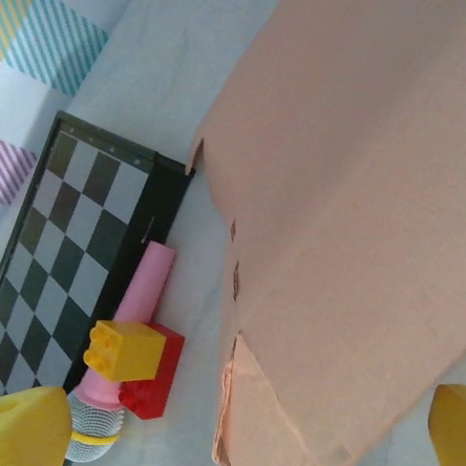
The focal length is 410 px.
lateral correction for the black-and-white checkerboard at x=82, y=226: Left.
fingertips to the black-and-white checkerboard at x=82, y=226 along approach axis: 0.256 m.
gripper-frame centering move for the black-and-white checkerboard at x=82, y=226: 0.139 m left; 0.060 m down.
